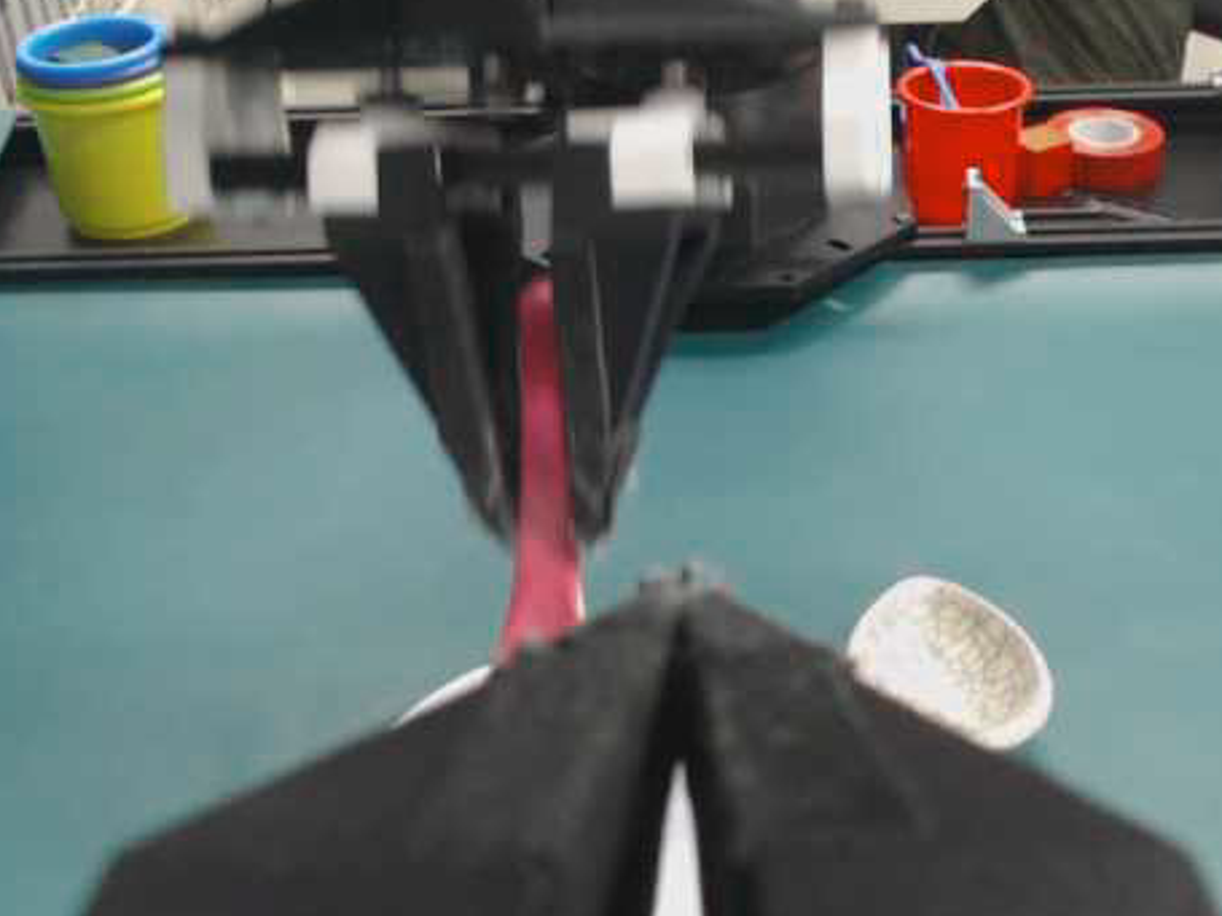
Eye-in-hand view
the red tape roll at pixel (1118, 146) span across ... 5 centimeters
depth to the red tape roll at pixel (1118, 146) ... 89 centimeters
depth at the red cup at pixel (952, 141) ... 85 centimeters
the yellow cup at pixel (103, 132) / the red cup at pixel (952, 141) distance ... 41 centimeters
